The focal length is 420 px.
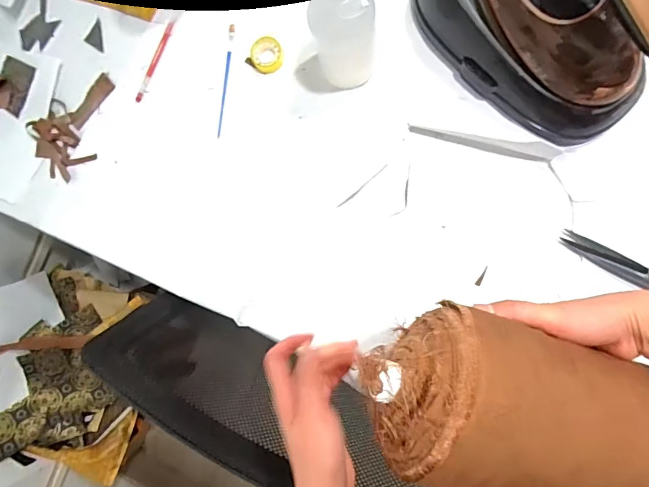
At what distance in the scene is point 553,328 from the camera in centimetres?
32.9

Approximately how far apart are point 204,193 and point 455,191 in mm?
346

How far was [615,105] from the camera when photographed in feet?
1.615

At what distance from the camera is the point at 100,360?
49.4 centimetres

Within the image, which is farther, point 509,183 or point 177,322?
point 177,322

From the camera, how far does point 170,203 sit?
608mm

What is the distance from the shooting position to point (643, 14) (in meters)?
0.378

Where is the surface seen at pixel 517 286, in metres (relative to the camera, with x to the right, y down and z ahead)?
(0.244, 0.054, 0.535)

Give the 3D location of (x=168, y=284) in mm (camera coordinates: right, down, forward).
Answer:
(-221, 58, 597)

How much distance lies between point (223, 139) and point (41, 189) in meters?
0.294

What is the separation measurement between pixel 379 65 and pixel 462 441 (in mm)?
487

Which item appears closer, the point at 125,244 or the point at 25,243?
the point at 125,244

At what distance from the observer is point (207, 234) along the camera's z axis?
1.984 ft

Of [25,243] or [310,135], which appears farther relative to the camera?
[25,243]

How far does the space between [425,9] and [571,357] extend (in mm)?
459

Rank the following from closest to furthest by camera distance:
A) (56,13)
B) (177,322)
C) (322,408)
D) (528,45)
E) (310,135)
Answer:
(322,408) < (528,45) < (310,135) < (56,13) < (177,322)

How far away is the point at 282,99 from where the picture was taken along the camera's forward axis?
0.603m

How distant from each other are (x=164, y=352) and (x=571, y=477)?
3.439 feet

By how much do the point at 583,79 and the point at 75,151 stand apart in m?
0.692

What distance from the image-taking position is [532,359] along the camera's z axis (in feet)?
0.960

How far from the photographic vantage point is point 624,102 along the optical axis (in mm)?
493

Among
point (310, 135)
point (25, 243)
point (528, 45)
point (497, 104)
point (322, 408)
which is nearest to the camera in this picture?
point (322, 408)

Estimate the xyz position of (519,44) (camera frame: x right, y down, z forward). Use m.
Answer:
(0.219, -0.224, 0.477)
